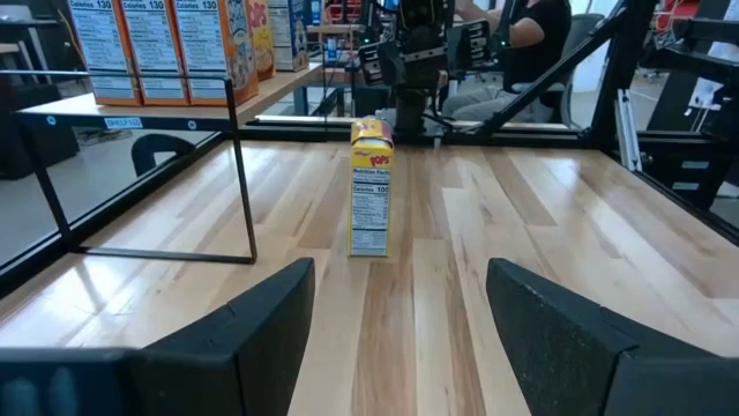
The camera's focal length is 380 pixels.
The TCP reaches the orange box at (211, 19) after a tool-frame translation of 146 millimeters left, 101 millimeters up and 251 millimeters forward.
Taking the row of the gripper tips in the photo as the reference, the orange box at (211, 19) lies above it.
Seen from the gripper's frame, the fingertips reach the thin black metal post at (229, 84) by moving 128 millimeters left, 49 millimeters up and 225 millimeters forward.
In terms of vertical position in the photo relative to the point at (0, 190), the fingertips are further down.
